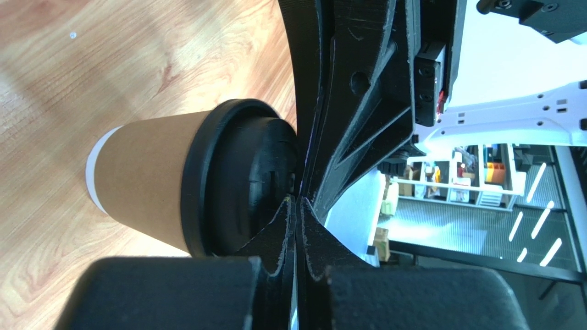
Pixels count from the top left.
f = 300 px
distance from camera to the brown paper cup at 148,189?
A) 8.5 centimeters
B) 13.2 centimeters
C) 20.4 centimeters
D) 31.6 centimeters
B
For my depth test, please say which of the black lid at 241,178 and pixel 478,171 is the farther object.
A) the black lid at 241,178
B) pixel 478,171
B
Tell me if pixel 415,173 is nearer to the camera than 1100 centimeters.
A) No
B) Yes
B
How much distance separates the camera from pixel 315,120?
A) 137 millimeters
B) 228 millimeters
A
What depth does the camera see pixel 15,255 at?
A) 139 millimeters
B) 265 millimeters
A
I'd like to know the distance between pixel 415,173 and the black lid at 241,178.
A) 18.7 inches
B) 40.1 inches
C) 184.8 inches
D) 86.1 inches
C
